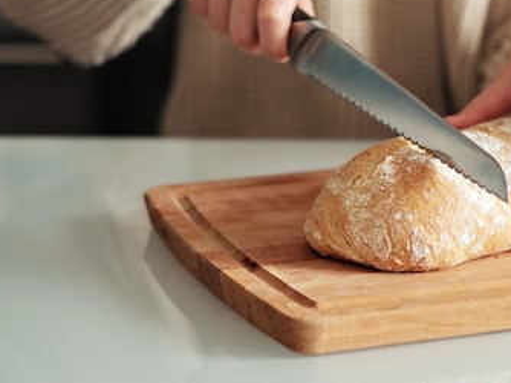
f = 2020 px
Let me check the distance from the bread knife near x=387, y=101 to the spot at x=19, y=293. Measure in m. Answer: Roughly 0.27 meters
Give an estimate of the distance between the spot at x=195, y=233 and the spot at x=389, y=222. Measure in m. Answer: Roughly 0.15 meters
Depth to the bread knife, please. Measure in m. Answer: Roughly 1.33 meters
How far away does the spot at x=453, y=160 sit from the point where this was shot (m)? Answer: Roughly 1.34 meters
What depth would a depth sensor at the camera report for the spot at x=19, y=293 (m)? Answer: Roughly 1.33 meters
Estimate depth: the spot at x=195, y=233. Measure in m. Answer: Roughly 1.37 meters
